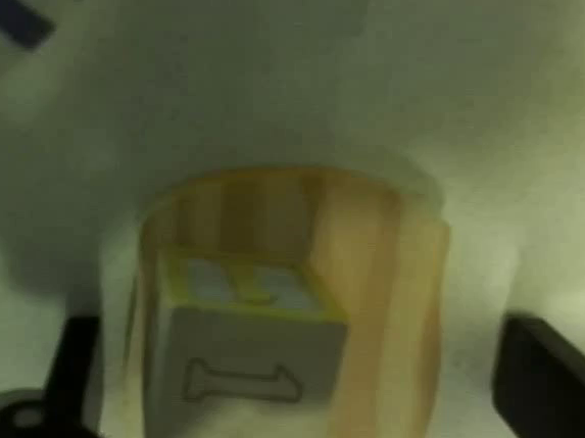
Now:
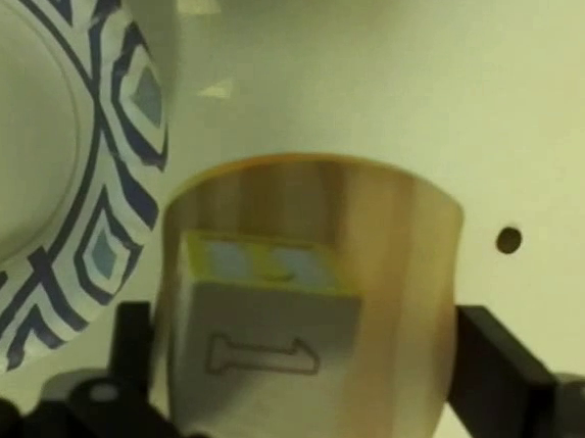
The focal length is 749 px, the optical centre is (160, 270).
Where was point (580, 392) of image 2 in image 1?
on the gripper
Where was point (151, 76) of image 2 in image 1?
out of view
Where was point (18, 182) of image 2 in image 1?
out of view
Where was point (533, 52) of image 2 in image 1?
out of view
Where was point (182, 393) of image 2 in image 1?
moved
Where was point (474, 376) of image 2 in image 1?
on the gripper
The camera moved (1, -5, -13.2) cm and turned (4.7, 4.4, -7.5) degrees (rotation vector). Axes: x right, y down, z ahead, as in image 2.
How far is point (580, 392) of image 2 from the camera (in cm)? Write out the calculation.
In image 1: it moves with the camera, so can't triangulate
Depth ≈ 12.3 cm
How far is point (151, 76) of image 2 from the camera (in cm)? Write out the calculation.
In image 1: out of view, so can't triangulate
Depth ≈ 21.7 cm
